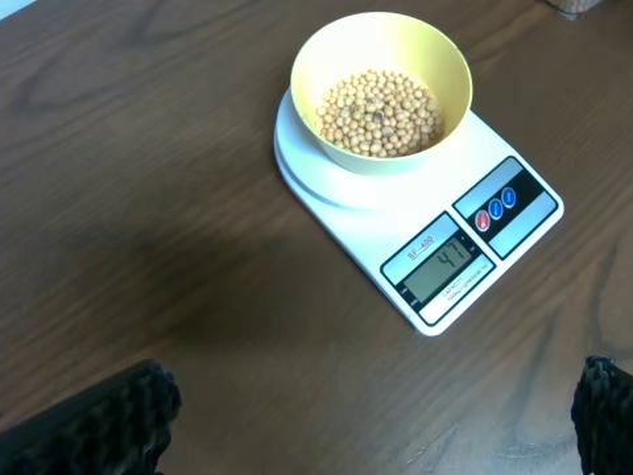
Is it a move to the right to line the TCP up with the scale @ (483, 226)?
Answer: yes
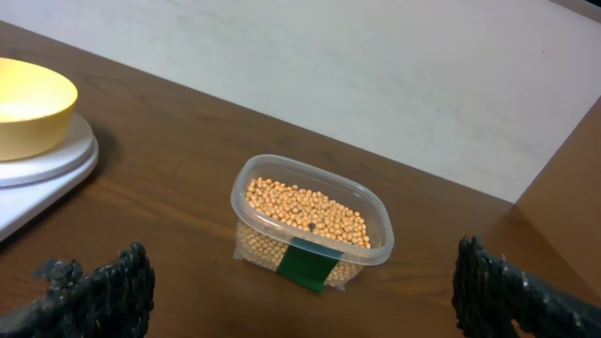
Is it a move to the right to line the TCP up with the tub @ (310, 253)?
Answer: yes
